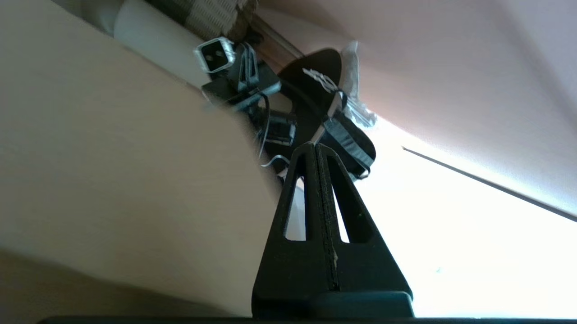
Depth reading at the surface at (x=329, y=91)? 78.0 cm, roughly.
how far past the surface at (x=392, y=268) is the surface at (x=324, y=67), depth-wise Roughly 79.4 cm.
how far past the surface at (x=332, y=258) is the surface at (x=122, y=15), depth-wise 72.9 cm, approximately.
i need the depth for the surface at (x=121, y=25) Approximately 81.2 cm.
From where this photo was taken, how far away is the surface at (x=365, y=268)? It's 7.3 cm away.
